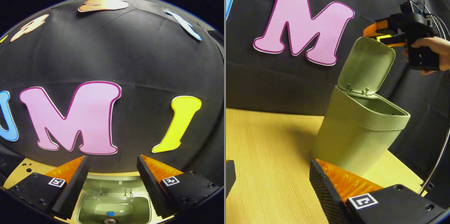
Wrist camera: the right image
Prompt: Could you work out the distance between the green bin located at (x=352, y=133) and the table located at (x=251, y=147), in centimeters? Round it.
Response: 32 cm.

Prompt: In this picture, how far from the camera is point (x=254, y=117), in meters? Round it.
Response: 0.61 m.

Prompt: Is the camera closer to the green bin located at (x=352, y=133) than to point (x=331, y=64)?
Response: Yep.

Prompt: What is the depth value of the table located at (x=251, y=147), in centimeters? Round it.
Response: 45 cm.

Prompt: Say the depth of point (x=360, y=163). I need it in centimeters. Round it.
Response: 47 cm.

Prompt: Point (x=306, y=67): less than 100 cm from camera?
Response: Yep.

